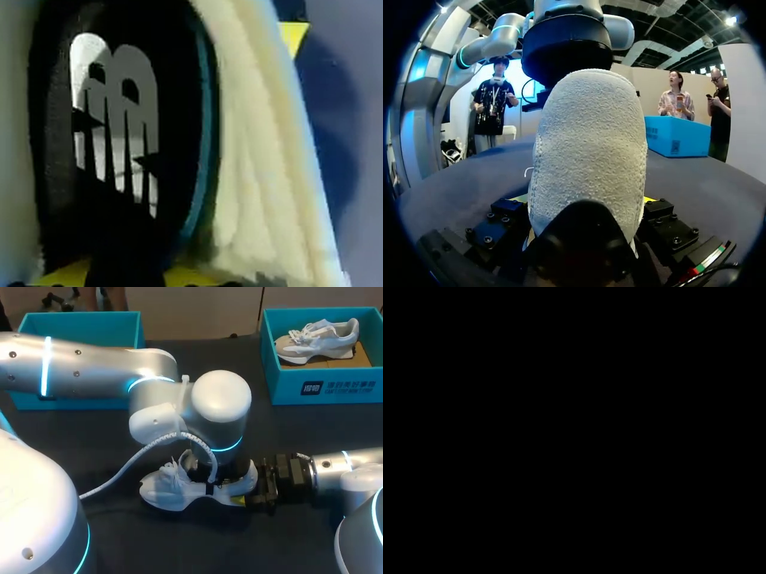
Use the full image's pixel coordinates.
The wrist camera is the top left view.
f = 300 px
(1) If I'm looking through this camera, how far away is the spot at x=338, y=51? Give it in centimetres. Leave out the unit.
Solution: 13.5
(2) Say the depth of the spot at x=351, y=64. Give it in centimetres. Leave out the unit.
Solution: 13.6
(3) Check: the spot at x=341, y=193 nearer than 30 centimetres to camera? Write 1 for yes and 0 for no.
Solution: 1
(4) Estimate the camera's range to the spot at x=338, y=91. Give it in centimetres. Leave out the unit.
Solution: 13.6
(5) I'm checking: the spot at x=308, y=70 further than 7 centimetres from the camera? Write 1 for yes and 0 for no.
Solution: 1
